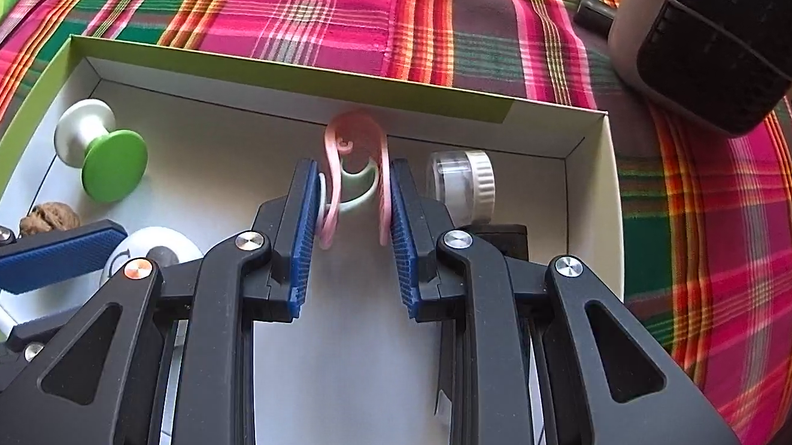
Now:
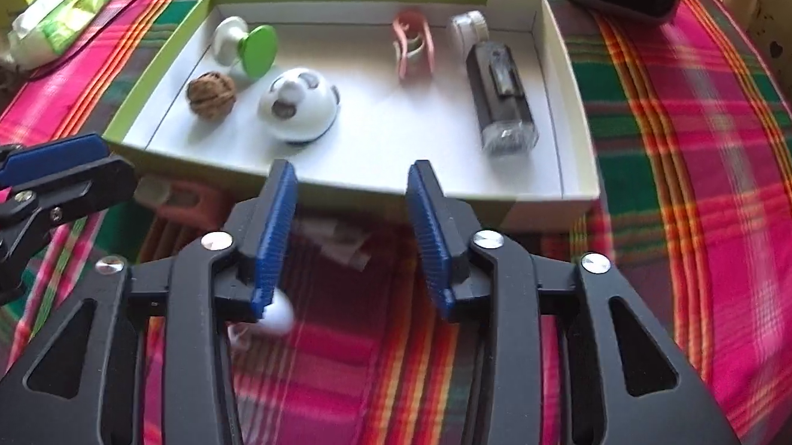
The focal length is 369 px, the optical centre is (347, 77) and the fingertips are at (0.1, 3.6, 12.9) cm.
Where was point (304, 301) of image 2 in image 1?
out of view
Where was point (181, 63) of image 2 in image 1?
[36, 150]
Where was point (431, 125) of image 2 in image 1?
[367, 358]
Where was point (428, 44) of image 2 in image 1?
[384, 190]
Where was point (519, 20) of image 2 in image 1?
[551, 145]
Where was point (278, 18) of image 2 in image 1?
[165, 88]
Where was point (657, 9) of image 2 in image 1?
[739, 124]
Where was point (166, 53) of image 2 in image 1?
[17, 132]
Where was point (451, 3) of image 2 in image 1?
[438, 114]
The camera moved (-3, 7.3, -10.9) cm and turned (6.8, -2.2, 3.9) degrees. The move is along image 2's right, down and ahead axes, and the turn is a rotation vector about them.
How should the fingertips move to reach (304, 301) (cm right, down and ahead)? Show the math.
Same point in image 1: out of view, so can't triangulate
Estimated depth ≈ 13.6 cm
Right of the camera ≈ -1.9 cm
Down from the camera ≈ 9.5 cm
From the fingertips = (right, down, depth) − fingertips = (-1.9, 9.5, 13.6) − (0.1, 3.6, 12.9) = (-2.0, 5.9, 0.7) cm
Between the fingers? no
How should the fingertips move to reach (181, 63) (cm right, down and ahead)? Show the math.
Same point in image 1: (36, 150)
Lens distortion: too large to triangulate
Estimated depth ≈ 23.4 cm
Right of the camera ≈ -11.4 cm
Down from the camera ≈ -1.0 cm
From the fingertips = (right, down, depth) − fingertips = (-11.4, -1.0, 23.4) − (0.1, 3.6, 12.9) = (-11.5, -4.6, 10.5) cm
Between the fingers? no
